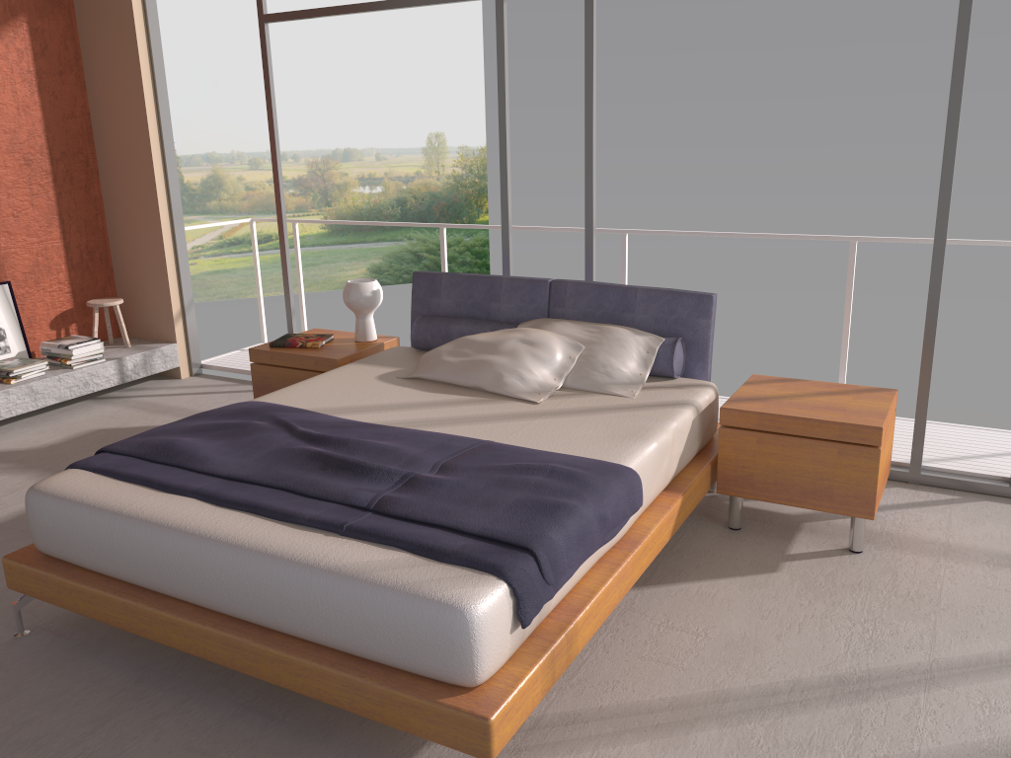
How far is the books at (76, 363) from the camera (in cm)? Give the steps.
Edge pixels: (48, 363), (105, 359)
True size ~ 38.7 cm
Size in the image = sqrt((105 - 48)**2 + (363 - 359)**2) = 57 px
Focal length ~ 880 px
Distance from the camera = focal length * true size / size in the image = 880 * 38.7 / 57 = 597.5 cm
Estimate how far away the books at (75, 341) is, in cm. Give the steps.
Edge pixels: (40, 346), (100, 338)
True size ~ 39.9 cm
Size in the image = sqrt((100 - 40)**2 + (346 - 338)**2) = 61 px
Distance from the camera = focal length * true size / size in the image = 880 * 39.9 / 61 = 575.6 cm
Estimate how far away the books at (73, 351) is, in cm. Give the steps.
Edge pixels: (41, 353), (103, 346)
True size ~ 42.0 cm
Size in the image = sqrt((103 - 41)**2 + (353 - 346)**2) = 62 px
Distance from the camera = focal length * true size / size in the image = 880 * 42.0 / 62 = 596.1 cm
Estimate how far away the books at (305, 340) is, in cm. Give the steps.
Edge pixels: (270, 341), (330, 341)
True size ~ 34.0 cm
Size in the image = 330 - 270 = 60 px
Distance from the camera = focal length * true size / size in the image = 880 * 34.0 / 60 = 498.7 cm
